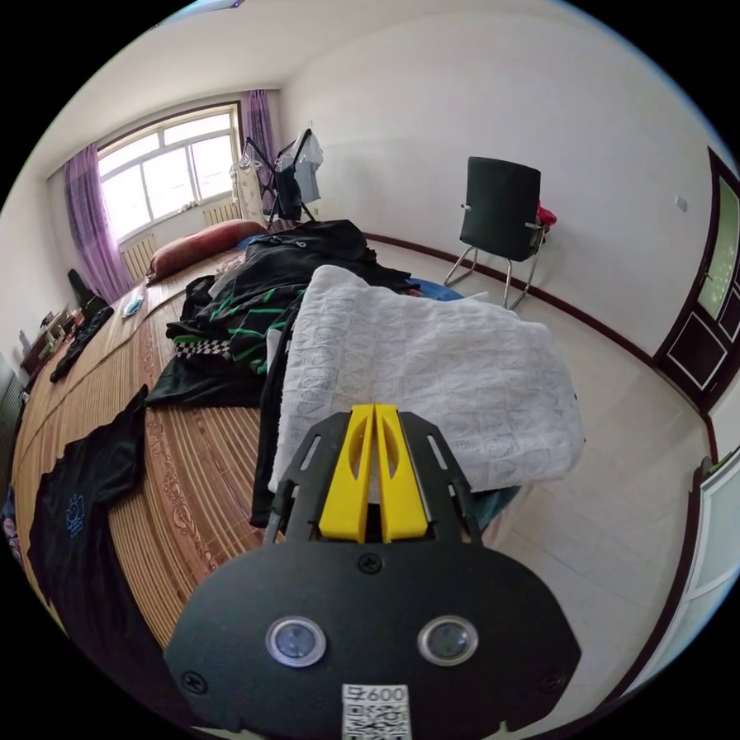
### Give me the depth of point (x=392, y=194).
114.3 inches

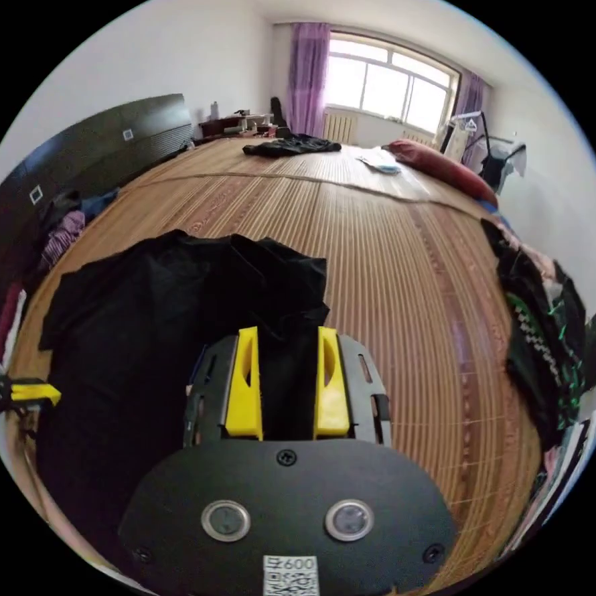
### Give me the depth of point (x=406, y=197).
23.7 inches

